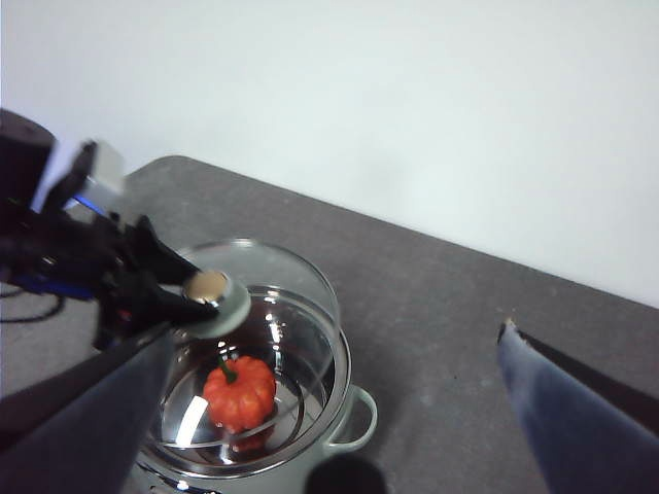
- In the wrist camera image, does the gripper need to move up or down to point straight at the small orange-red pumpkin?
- Down.
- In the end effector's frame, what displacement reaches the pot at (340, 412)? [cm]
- Right by 0.3 centimeters; down by 24.6 centimeters; forward by 25.1 centimeters.
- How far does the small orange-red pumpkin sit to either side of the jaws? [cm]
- Left by 10.4 centimeters.
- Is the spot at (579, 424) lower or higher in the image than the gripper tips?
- Lower.
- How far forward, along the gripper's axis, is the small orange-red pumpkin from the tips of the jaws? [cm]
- 29.1 centimeters.
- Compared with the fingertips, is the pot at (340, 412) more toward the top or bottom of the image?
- Bottom.
